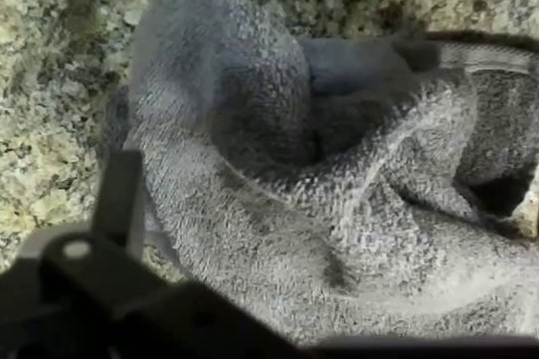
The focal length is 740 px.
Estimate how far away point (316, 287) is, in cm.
42.7
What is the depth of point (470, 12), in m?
0.37
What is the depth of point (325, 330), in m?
0.44
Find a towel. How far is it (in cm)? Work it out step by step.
Pixel: (254, 216)
Edges: (106, 129), (515, 211)
Size in the image = sqrt((515 - 106)**2 + (211 - 129)**2) = 417 px
Actual size ~ 22.9 cm
Depth = focal length * actual size / size in the image = 740 * 22.9 / 417 = 40.6 cm
